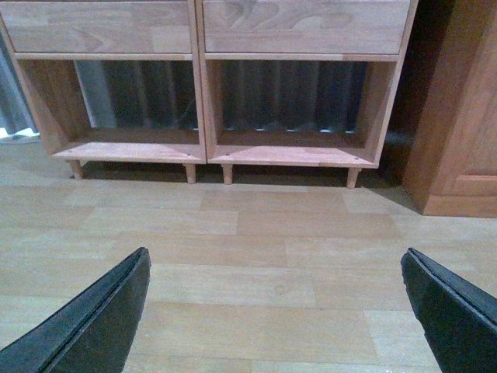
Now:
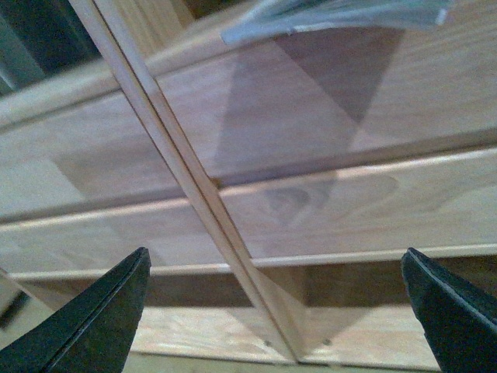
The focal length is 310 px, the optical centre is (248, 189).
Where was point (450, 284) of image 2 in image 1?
on the gripper
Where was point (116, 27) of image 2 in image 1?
out of view
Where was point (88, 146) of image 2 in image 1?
out of view
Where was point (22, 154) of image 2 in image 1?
out of view
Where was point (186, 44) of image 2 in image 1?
out of view
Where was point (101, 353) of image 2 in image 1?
on the gripper
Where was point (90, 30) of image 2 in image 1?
out of view
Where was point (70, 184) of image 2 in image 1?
out of view
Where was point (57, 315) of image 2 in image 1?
on the gripper
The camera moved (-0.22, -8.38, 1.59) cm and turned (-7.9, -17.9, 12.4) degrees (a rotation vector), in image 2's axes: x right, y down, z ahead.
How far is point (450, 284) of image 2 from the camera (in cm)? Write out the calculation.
In image 1: it moves with the camera, so can't triangulate
Estimated depth ≈ 8.0 cm
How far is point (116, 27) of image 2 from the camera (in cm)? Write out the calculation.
In image 1: out of view, so can't triangulate
Estimated depth ≈ 27.3 cm
